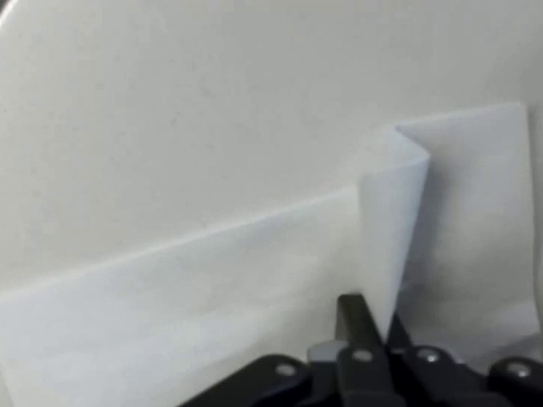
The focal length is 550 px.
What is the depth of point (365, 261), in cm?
16.9
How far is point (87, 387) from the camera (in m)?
0.184
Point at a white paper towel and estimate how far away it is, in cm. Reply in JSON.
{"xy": [126, 333], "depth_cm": 17.9}
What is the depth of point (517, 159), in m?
0.160
